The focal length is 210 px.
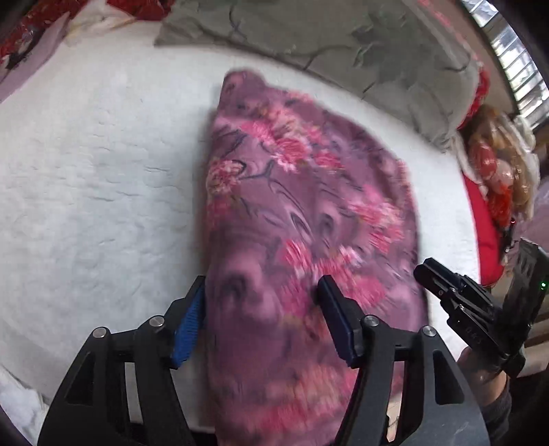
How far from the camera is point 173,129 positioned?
0.146 metres

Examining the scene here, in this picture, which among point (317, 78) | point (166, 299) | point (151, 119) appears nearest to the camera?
point (166, 299)

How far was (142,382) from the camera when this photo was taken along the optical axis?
41mm

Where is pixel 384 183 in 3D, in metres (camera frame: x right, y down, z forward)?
(0.103, -0.036, 0.163)

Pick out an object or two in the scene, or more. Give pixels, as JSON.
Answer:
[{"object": "white bedspread", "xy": [86, 178]}]

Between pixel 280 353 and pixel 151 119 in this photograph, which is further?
pixel 151 119

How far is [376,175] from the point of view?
162 mm

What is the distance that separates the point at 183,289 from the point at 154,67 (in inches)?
9.47

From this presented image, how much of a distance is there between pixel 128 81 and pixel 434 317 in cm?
45.5

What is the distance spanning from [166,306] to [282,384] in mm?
77

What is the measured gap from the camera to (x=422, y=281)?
157 millimetres

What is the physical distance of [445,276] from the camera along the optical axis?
14.3cm

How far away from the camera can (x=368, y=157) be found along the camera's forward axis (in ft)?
0.533

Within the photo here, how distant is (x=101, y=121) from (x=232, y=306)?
0.185 metres

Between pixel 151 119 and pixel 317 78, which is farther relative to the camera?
pixel 317 78

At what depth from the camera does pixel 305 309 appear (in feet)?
0.313

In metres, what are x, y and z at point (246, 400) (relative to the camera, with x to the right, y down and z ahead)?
(-0.010, 0.082, 0.073)

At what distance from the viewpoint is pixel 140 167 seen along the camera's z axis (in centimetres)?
12.7
